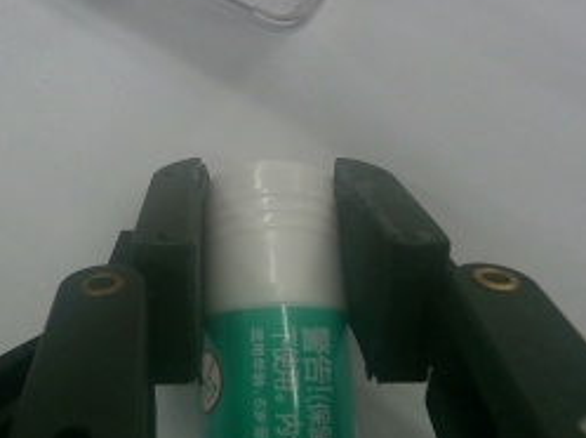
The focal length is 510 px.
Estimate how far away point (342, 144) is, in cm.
12.0
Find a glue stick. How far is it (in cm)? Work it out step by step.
Position in the image: (276, 366)
Edge pixels: (205, 324), (344, 324)
Size in the image = 344 - 205 = 139 px
True size ≈ 2.0 cm
Distance from the camera = focal length · true size / size in the image = 510 · 2.0 / 139 = 7.3 cm
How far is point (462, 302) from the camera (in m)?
0.066
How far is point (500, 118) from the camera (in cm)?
12.3
